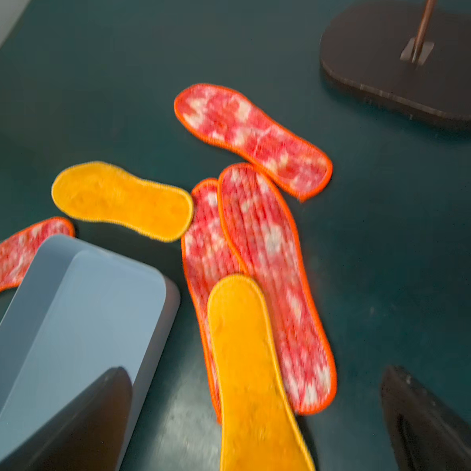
Would a rule saying the gripper must be to the right of the red-and-white insole at column 215, row 112, in the camera's view, be satisfied?
yes
From the camera's view, which of the two is not the leftmost: the slanted yellow insole at column 95, row 192 or the red-and-white insole at column 215, row 112?
the red-and-white insole
